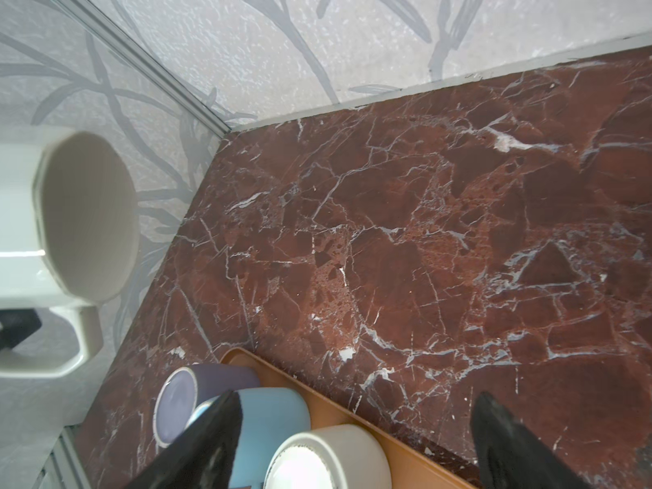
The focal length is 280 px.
If your eyes travel down the frame, which of the white mug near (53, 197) or the handle is the final one they meet? the handle
If the screen darkens row by row starting at the bottom, which of the white mug or the handle goes dark first? the handle
